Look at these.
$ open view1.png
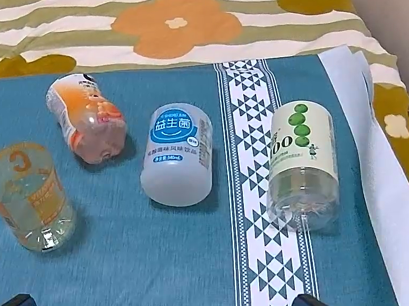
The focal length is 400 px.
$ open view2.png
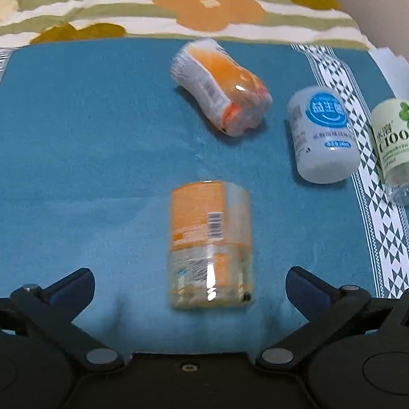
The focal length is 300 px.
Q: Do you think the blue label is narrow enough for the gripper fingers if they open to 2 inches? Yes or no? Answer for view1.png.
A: yes
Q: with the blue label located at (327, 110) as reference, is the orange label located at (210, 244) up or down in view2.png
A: down
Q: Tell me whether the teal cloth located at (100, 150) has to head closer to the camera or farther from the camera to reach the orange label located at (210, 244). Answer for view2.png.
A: closer
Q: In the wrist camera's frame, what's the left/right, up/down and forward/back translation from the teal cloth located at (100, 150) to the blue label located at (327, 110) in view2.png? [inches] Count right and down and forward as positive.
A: [7.9, -1.3, -1.1]
